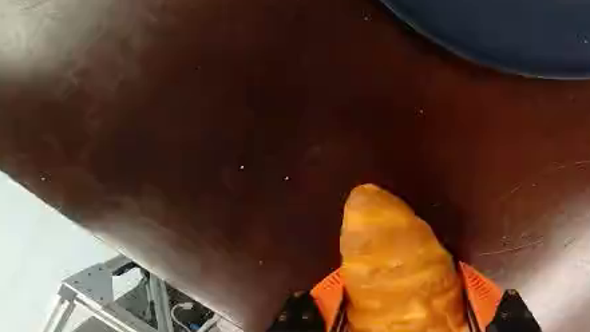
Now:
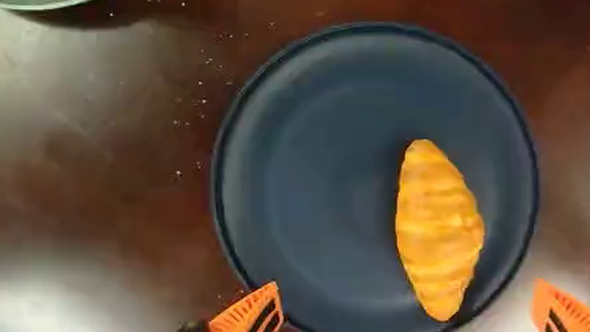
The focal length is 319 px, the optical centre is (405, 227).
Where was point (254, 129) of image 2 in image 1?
out of view
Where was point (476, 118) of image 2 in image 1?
out of view
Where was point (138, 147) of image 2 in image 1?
out of view
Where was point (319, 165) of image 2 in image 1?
out of view
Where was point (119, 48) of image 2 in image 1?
out of view
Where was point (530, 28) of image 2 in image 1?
out of view
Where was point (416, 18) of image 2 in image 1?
out of view
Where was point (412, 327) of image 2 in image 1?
out of view
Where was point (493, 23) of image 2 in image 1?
out of view
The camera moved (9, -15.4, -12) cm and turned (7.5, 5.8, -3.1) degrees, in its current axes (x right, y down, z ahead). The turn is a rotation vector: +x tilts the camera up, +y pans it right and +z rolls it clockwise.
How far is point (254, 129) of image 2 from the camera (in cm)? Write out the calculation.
In image 1: out of view, so can't triangulate
Depth by eye ≈ 24.1 cm
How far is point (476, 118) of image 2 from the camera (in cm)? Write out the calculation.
In image 1: out of view, so can't triangulate
Depth by eye ≈ 25.1 cm
